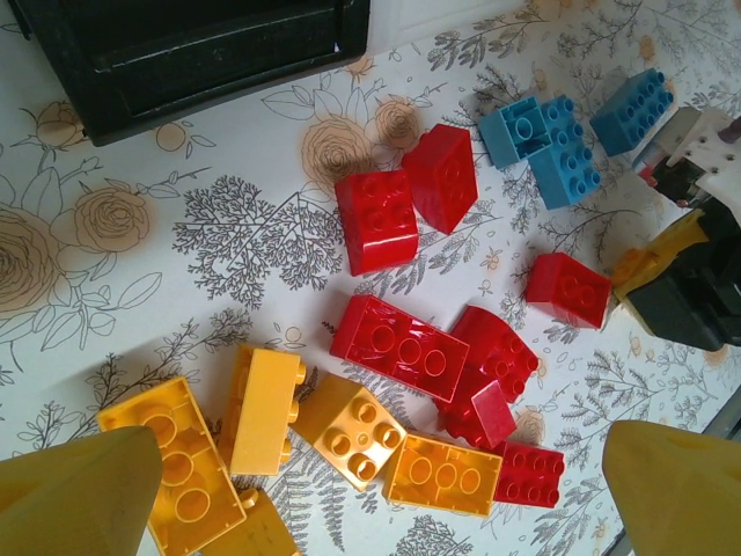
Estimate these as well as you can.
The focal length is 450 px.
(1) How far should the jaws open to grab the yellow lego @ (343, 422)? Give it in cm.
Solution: 3.0
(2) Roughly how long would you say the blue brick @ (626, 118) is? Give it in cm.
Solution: 6.2
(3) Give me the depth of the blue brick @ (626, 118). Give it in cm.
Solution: 30.1
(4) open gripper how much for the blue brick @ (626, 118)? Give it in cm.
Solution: 3.5
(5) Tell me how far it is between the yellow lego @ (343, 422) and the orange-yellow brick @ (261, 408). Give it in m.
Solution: 0.033
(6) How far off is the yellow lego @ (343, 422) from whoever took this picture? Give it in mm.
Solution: 181
